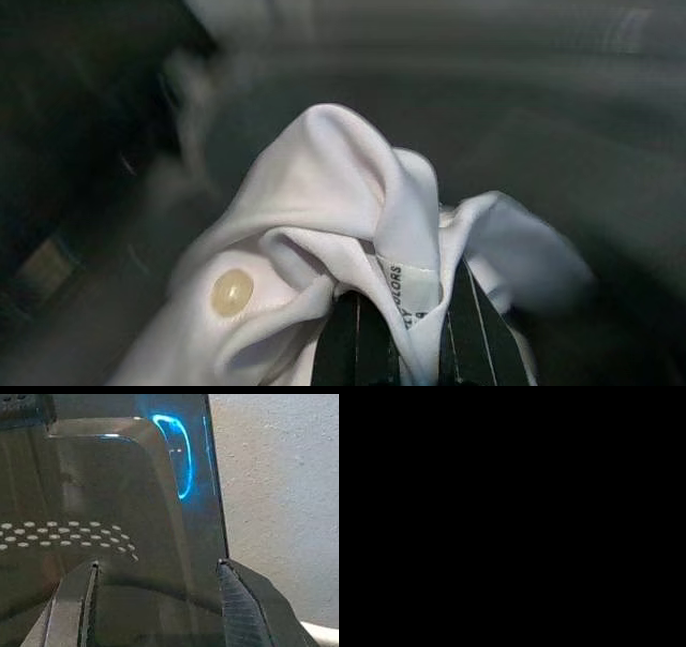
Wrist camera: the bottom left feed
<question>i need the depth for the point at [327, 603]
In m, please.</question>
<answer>0.569 meters</answer>
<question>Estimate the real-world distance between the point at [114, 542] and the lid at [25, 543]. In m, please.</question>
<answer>0.091 meters</answer>
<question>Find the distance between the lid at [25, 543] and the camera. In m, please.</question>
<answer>0.416 meters</answer>
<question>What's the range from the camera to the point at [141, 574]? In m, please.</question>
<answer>0.398 meters</answer>
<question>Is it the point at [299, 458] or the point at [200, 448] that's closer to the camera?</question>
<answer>the point at [200, 448]</answer>
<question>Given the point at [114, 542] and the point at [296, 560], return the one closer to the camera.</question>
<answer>the point at [114, 542]</answer>
